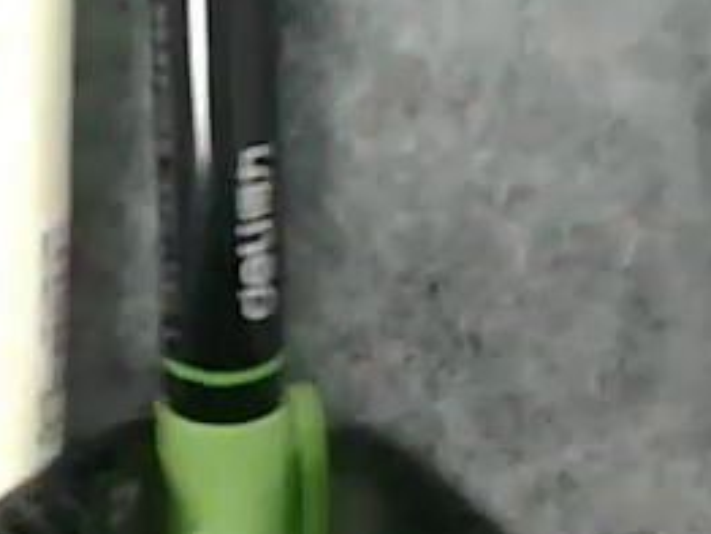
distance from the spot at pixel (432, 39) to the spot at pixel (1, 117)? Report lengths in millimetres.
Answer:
38 millimetres
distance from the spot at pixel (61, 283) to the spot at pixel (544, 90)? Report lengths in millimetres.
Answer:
47 millimetres
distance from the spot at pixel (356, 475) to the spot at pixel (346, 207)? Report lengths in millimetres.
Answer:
25 millimetres
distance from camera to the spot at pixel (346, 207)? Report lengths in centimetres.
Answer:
11.3 centimetres
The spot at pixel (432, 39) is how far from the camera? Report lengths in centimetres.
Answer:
10.9 centimetres
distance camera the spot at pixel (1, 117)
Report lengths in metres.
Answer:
0.099 metres
